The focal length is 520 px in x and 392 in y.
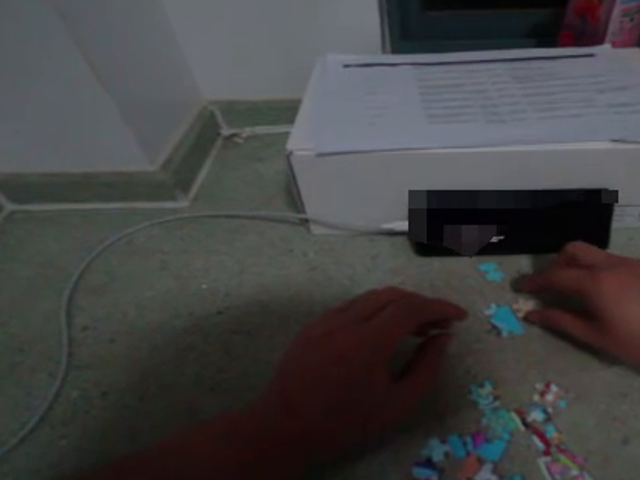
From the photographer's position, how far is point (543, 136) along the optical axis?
1.200 ft

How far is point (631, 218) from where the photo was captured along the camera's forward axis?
0.417 m

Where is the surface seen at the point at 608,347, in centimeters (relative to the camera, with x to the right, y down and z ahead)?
(18.1, 8.8, 30.8)

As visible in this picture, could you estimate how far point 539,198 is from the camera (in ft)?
1.306

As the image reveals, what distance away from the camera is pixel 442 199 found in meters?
0.423

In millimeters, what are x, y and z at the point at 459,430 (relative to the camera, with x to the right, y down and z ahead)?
(89, 153, 328)

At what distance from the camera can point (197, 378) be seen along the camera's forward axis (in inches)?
15.47

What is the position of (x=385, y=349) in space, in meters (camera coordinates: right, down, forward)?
(0.040, 0.081, 0.306)

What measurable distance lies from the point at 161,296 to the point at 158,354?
0.067 metres

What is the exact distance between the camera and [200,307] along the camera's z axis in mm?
443

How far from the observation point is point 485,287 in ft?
1.332

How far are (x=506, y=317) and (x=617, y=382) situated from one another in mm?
91

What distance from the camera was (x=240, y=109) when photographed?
2.094 feet

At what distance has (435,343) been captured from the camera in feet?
1.072

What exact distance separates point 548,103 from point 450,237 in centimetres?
17.2
